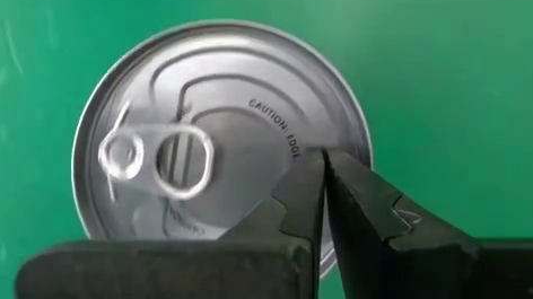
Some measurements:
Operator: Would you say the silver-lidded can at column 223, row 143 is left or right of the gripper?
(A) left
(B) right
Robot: A
